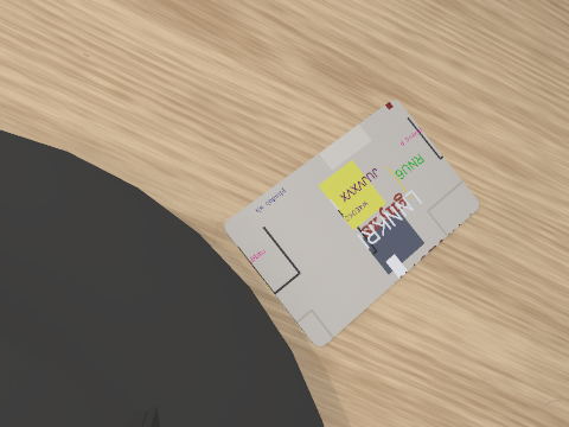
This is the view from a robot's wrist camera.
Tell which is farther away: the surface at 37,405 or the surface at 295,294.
The surface at 295,294
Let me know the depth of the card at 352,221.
0.211 m
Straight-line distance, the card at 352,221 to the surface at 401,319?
0.039 m
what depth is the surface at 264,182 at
0.209 m
